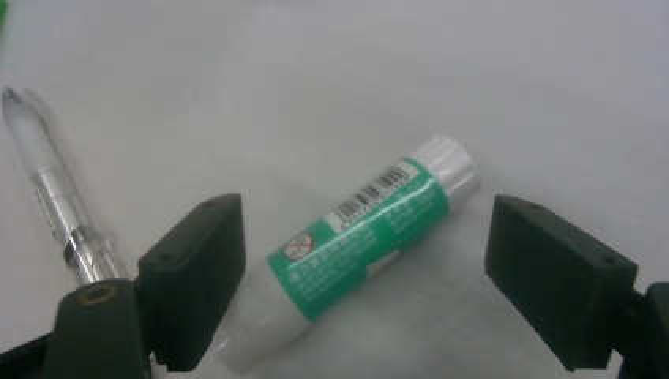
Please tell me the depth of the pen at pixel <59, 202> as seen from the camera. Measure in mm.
129 millimeters
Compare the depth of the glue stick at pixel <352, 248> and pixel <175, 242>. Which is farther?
the glue stick at pixel <352, 248>
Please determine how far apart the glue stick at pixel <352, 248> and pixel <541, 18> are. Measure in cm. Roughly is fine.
14 centimeters
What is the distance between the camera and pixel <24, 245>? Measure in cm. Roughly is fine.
13 centimeters
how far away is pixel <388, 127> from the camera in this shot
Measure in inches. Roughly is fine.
6 inches
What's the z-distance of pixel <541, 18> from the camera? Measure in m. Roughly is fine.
0.16 meters
